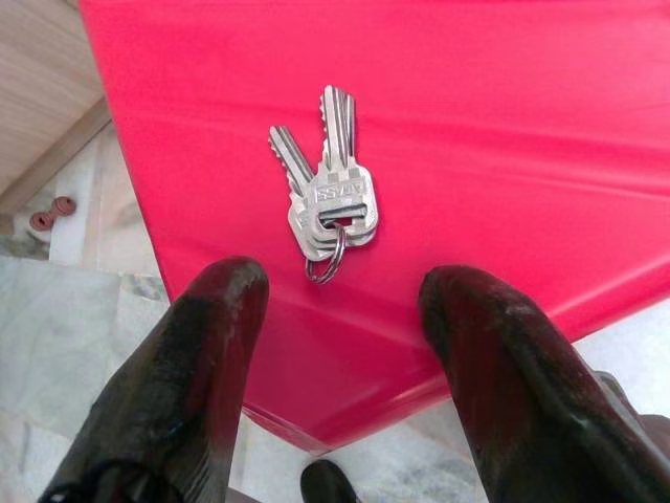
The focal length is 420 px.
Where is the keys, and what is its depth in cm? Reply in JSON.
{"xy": [330, 199], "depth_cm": 11.9}
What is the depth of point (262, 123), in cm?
14.2
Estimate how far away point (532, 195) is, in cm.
10.5
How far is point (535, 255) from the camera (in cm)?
10.2
